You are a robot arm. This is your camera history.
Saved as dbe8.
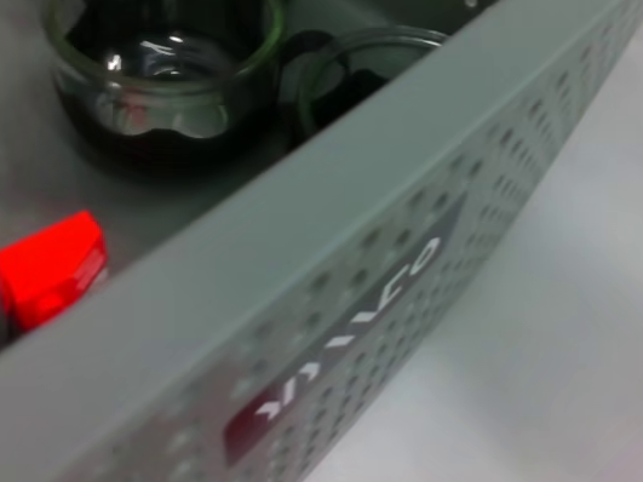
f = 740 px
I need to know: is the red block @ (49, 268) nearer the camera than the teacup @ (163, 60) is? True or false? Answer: True.
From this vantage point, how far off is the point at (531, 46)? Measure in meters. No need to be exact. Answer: 0.08
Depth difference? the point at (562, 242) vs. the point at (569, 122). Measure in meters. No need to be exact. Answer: 0.07
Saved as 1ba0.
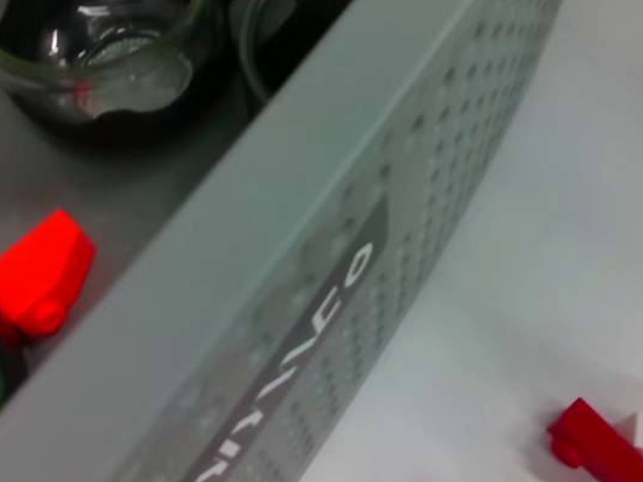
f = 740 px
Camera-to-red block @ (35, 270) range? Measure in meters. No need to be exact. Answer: 0.21
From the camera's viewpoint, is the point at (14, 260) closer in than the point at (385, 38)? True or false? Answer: False.
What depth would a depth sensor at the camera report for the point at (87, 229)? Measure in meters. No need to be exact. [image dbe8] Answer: 0.22
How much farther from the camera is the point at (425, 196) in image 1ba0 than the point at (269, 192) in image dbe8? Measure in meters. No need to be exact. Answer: 0.08
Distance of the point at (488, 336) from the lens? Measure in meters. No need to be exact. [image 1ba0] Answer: 0.22
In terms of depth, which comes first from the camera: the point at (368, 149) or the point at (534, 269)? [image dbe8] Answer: point at (368, 149)
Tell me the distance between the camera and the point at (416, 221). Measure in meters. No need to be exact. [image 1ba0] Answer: 0.15
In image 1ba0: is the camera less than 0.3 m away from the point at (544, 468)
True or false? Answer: True.
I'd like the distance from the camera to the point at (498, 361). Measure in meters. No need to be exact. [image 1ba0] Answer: 0.21
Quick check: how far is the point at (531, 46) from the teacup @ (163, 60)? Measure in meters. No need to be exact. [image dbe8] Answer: 0.21
